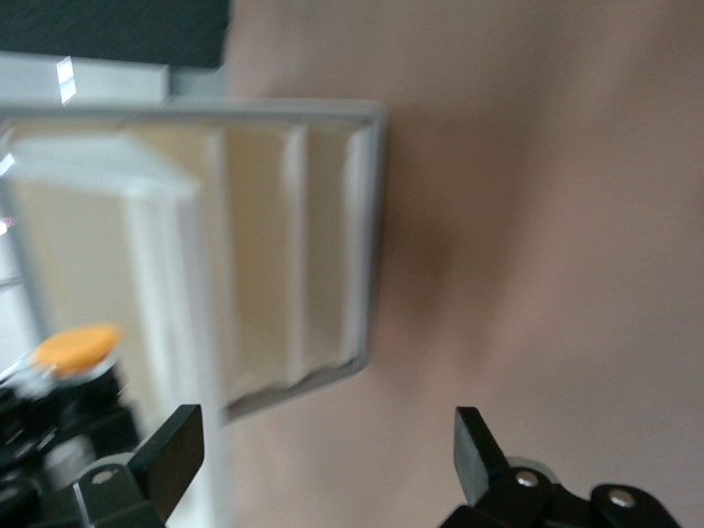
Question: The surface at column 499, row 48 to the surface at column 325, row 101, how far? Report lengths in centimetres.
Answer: The distance is about 22.8 centimetres.

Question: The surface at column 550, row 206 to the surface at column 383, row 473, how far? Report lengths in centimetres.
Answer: The distance is about 36.2 centimetres.

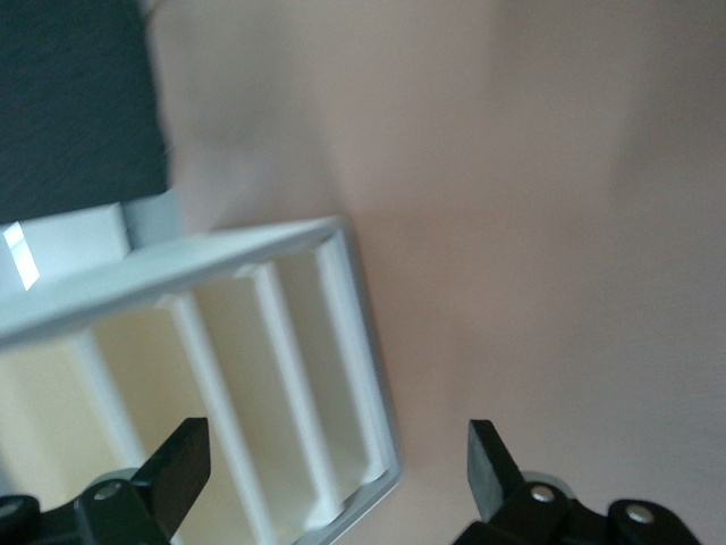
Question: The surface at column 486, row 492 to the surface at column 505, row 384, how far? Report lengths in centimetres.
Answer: The distance is about 20.8 centimetres.

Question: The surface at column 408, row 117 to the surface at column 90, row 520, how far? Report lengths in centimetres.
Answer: The distance is about 28.7 centimetres.

